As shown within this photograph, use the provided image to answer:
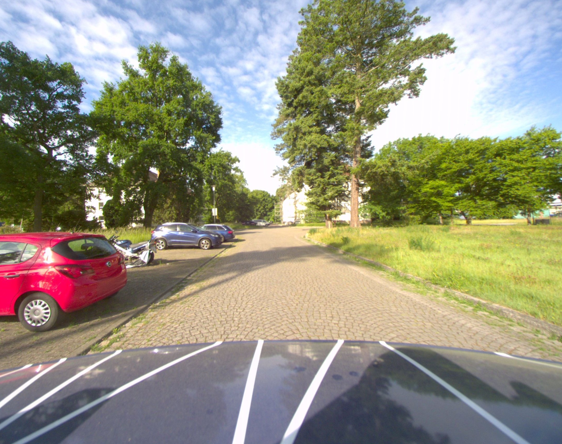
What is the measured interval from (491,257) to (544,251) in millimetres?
2366

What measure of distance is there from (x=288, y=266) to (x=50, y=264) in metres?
6.42

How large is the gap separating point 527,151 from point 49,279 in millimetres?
37821

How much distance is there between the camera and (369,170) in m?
22.3

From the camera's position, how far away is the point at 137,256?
8207mm

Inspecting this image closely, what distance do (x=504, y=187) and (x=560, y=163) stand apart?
16.4ft

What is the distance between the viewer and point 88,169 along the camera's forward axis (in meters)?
21.9

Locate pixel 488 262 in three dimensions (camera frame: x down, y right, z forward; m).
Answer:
(1.21, 6.21, 7.73)

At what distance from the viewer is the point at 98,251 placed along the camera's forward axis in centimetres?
439

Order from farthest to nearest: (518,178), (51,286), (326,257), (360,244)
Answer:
1. (518,178)
2. (360,244)
3. (326,257)
4. (51,286)

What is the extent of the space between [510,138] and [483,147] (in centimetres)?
226

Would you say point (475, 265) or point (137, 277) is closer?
point (137, 277)

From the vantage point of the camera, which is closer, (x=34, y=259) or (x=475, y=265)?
(x=34, y=259)

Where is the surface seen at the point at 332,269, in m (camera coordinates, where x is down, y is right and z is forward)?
(1.61, 1.71, 8.22)

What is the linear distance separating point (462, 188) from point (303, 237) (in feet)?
79.9

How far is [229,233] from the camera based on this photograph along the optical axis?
1807cm

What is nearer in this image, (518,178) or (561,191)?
(518,178)

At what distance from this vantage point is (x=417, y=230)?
62.9ft

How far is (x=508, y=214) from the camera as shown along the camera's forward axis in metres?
60.1

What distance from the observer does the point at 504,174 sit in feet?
88.8

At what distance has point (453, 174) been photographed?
30151mm

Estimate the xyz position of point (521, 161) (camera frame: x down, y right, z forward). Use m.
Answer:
(-6.03, 23.93, 26.00)

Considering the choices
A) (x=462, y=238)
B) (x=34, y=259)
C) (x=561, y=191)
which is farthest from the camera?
(x=561, y=191)
